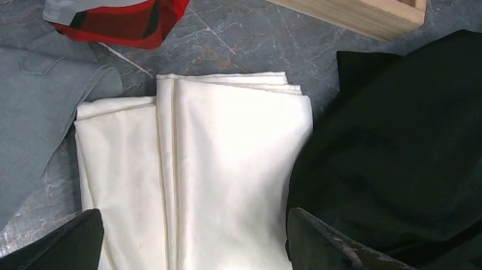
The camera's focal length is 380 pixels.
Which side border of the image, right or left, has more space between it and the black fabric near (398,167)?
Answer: left
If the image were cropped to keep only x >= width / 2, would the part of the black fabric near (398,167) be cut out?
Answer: no
